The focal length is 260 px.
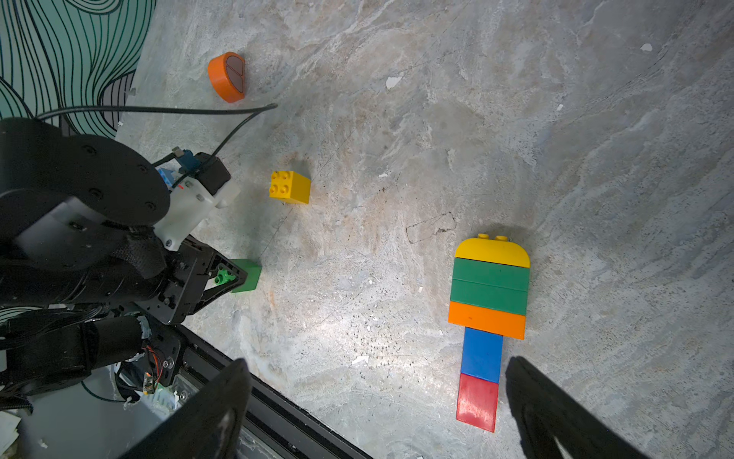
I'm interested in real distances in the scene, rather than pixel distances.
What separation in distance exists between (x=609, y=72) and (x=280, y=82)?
39.9 centimetres

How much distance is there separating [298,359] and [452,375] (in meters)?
0.19

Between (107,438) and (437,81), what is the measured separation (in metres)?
0.72

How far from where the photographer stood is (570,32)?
26.6 cm

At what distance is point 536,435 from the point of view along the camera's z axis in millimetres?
81

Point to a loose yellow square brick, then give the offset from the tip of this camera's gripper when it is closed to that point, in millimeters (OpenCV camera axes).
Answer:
(289, 187), offset (-104, -96, 224)

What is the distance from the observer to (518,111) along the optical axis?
274 millimetres

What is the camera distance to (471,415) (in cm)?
22.9

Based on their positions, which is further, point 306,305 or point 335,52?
point 335,52

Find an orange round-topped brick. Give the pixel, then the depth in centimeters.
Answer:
(226, 77), 38.5 centimeters

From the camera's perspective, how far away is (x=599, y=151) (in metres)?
0.25

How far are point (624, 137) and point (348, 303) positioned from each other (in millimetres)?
320

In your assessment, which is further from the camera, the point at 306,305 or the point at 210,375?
the point at 210,375

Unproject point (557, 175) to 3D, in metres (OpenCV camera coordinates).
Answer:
(0.182, -0.047, 0.256)

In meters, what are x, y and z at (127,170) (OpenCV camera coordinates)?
(-0.156, -0.033, 0.163)

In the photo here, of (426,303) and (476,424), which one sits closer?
(476,424)

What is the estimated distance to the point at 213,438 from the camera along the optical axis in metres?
0.08

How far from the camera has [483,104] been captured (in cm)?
28.7

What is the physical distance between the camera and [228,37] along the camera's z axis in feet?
1.44
